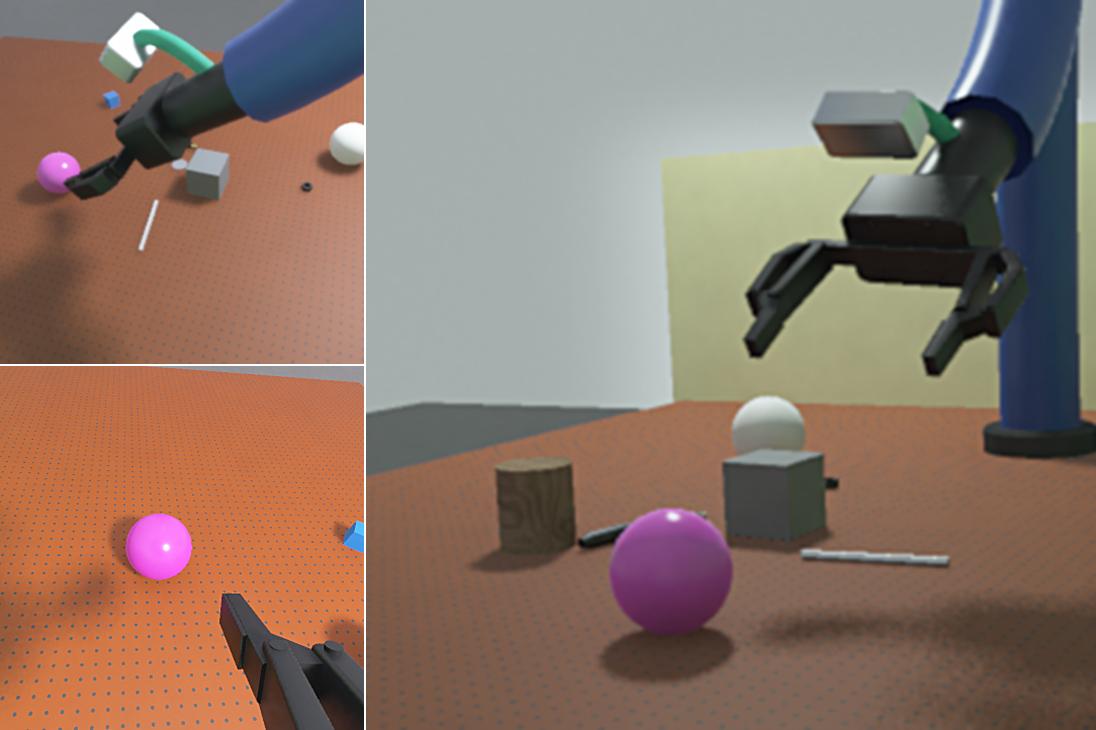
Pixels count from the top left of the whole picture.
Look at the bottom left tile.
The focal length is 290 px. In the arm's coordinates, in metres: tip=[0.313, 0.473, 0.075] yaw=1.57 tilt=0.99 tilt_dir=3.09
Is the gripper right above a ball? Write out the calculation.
Ball: at (158, 546)
Spot straight below the gripper: (110, 683)
Error right in the image ≈ 0.030 m
Error up in the image ≈ 0.087 m
Image right, in the arm's axes = (cos(yaw), sin(yaw)) = (cos(1.57), sin(1.57)) = (0.001, 1.000)
Image up, in the arm's axes = (-sin(yaw), cos(yaw)) = (-1.000, 0.001)
Move = error right × image right + error up × image up = 0.030 × (0.001, 1.000) + 0.087 × (-1.000, 0.001) = (-0.087, 0.030) m
Goal = tip + move = (0.313, 0.473) + (-0.087, 0.030) = (0.226, 0.503) m
Length of the move = √((-0.087)² + 0.030²) = 0.092 m
Lined up (within 0.02 m)? 0.092 ≥ 0.02, so no
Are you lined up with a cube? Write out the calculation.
Cube: at (359, 536)
Spot straight below the gripper: (110, 683)
Error right in the image ≈ 0.241 m
Error up in the image ≈ 0.145 m
Image right, in the arm's axes = (cos(yaw), sin(yaw)) = (cos(1.57), sin(1.57)) = (0.001, 1.000)
Image up, in the arm's axes = (-sin(yaw), cos(yaw)) = (-1.000, 0.001)
Move = error right × image right + error up × image up = 0.241 × (0.001, 1.000) + 0.145 × (-1.000, 0.001) = (-0.145, 0.241) m
Goal = tip + move = (0.313, 0.473) + (-0.145, 0.241) = (0.168, 0.714) m
Length of the move = √((-0.145)² + 0.241²) = 0.281 m
Lined up (within 0.02 m)? 0.281 ≥ 0.02, so no
